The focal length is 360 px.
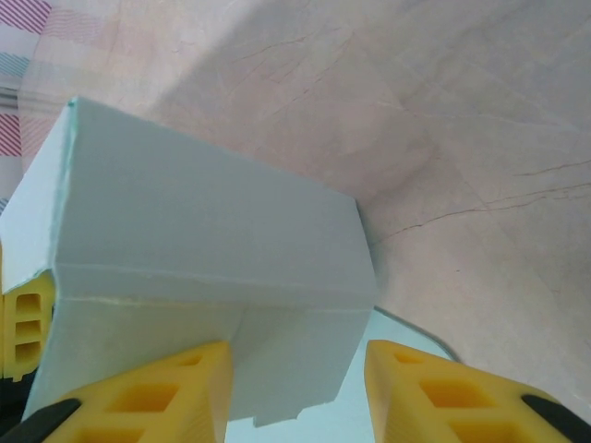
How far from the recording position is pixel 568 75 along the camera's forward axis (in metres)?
0.095

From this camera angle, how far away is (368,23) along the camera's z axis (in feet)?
0.451

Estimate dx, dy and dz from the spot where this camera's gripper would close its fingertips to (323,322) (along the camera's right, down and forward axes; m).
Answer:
(0.009, -0.004, 0.021)

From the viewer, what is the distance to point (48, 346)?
67 millimetres

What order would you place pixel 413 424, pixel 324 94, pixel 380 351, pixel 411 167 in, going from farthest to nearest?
pixel 324 94 > pixel 411 167 > pixel 380 351 > pixel 413 424

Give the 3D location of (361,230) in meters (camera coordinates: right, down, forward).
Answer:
(0.027, 0.003, 0.140)

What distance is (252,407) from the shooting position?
0.111 metres

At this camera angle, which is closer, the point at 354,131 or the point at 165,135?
the point at 165,135

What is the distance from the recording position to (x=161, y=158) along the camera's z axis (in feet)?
0.295

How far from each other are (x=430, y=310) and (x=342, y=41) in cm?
11.0

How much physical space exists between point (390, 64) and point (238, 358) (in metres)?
0.113

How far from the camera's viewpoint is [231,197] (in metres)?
0.100

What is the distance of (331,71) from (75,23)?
1.311 ft

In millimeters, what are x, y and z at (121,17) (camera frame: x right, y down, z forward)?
(-146, -176, 309)

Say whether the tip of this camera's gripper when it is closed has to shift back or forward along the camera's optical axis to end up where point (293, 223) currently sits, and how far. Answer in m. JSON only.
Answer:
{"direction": "forward", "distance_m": 0.021}

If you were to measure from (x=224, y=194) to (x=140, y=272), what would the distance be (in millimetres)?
33

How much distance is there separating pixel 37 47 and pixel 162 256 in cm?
65.4

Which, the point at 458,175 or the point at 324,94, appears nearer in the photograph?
the point at 458,175

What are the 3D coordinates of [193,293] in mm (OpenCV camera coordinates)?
(-22, 16, 81)

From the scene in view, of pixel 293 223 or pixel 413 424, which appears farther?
pixel 293 223

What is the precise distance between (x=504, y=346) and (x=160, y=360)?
0.099 metres

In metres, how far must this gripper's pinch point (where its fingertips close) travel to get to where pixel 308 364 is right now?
0.029

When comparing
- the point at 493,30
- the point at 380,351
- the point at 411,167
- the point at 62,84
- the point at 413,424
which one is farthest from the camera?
the point at 62,84

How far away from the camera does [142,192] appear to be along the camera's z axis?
83 mm

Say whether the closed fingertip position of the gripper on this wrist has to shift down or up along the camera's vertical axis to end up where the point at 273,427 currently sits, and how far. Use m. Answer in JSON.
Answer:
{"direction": "down", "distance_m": 0.073}

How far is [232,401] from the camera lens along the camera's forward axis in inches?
4.08

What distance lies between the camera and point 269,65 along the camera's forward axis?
17.9 cm
